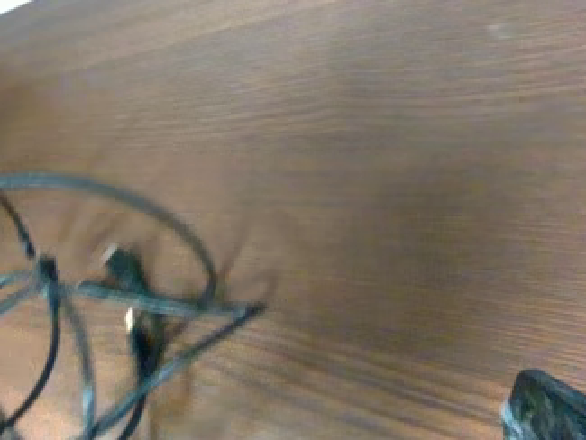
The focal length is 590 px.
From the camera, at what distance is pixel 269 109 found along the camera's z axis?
16.39 inches

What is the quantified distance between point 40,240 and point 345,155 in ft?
1.072

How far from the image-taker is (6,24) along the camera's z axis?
0.812 m

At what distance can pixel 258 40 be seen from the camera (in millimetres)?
451

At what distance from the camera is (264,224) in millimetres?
380

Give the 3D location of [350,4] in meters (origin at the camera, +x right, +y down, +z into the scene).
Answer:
(0.039, -0.150, 0.407)

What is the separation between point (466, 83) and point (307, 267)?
13.6 cm

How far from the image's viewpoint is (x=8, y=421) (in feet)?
1.507

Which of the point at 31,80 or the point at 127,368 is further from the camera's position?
the point at 31,80

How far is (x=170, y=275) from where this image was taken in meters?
0.414

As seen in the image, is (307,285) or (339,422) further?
(307,285)

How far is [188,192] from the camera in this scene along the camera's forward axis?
435 millimetres

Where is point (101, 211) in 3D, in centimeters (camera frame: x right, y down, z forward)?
(-16.6, -0.7, 49.3)

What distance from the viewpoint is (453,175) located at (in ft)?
1.042

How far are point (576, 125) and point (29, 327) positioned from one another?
0.438 meters

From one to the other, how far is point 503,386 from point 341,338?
84 millimetres

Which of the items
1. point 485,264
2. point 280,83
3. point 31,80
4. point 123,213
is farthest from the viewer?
point 31,80

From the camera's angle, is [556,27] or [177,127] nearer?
[556,27]

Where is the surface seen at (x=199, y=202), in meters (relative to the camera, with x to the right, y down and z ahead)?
(-0.069, -0.013, 0.424)

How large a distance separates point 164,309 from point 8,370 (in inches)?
7.56

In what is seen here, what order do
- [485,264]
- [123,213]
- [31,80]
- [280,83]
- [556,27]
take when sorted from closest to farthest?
[485,264], [556,27], [280,83], [123,213], [31,80]

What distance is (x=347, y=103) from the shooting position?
377 mm

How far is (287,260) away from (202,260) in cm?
7.2
